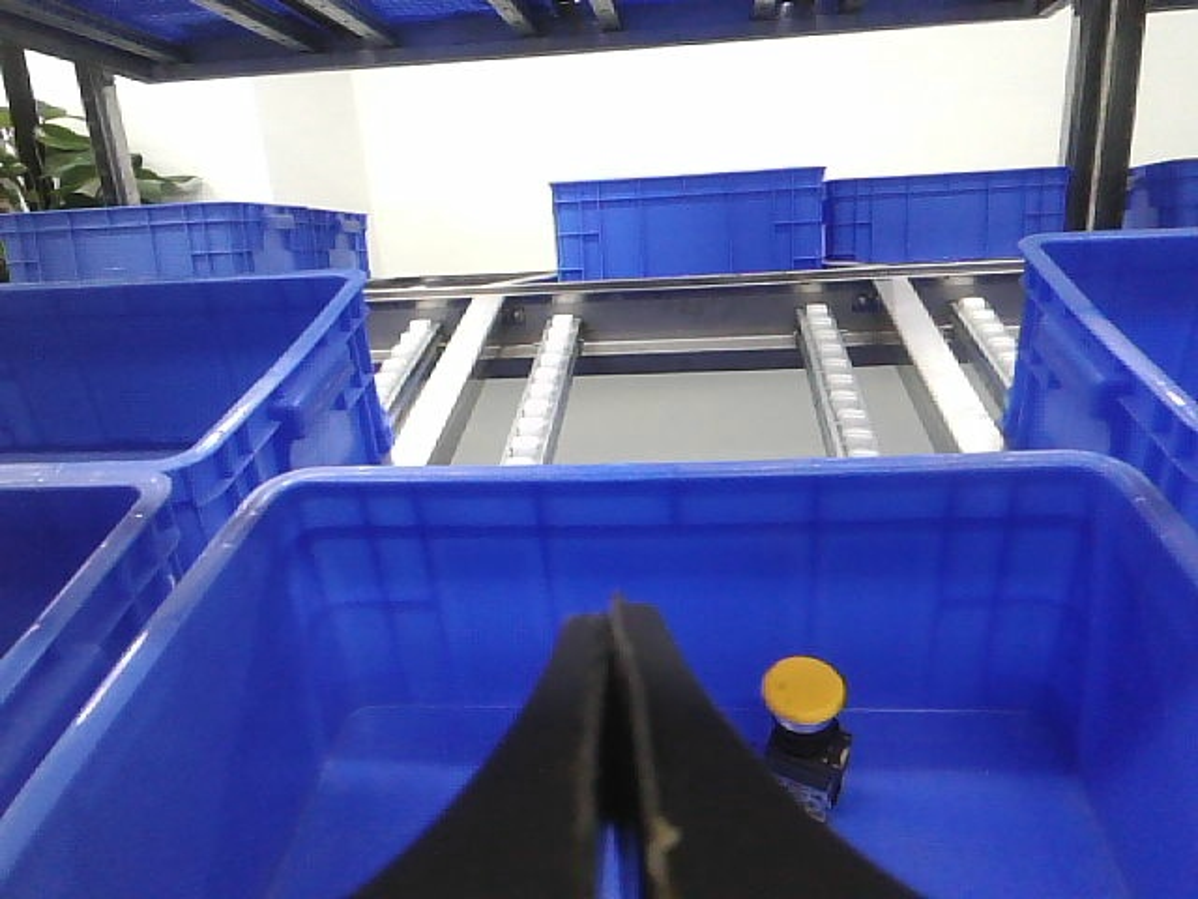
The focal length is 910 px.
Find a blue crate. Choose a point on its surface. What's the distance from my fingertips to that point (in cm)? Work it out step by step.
Where the fingertips would meet: at (611, 678), depth ~ 11.7 cm
Blue crate: at (725, 223), depth ~ 139.0 cm
Forward = object depth - fingertip depth = 139.0 - 11.7 = 127.3 cm
Right of the fingertips ~ 18.0 cm
Down from the fingertips ~ -34.4 cm
Distance = sqrt(forward**2 + right**2 + down**2) = sqrt(127.3**2 + 18.0**2 + (-34.4)**2) = 133.1 cm
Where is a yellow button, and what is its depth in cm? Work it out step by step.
Location: (805, 692)
Opposite edges: (762, 690), (845, 690)
Span in the image = 845 - 762 = 83 px
Real span ~ 3.8 cm
Distance = focal length * real span / span in the image = 910 * 3.8 / 83 = 41.7 cm
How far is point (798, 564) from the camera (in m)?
0.466
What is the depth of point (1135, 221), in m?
1.690
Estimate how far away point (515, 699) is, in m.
0.530
